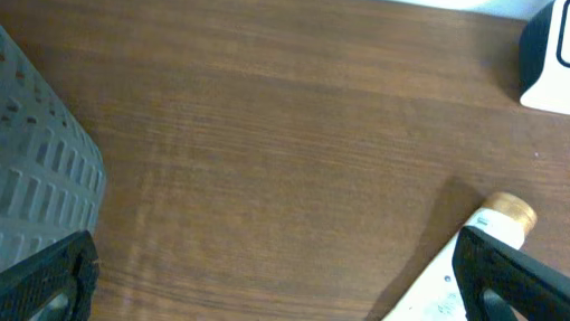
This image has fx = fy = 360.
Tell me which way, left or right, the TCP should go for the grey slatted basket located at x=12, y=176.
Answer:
left
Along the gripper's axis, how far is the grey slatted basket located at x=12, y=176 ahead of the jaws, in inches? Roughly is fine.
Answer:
4 inches
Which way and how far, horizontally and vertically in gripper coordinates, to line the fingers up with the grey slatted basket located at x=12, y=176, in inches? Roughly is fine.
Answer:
6 inches to the left, 2 inches down
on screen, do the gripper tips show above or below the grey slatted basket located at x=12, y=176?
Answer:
below
